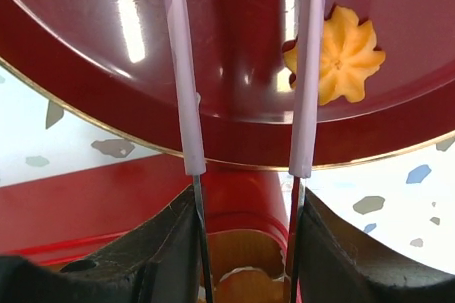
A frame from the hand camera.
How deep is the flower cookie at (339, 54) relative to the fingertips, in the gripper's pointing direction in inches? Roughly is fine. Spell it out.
two inches
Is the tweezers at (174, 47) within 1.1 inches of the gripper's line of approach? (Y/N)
N
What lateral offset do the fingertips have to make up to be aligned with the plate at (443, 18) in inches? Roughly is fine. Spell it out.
three inches right
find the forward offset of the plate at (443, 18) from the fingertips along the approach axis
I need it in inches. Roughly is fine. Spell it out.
three inches
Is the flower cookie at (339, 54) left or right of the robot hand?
right
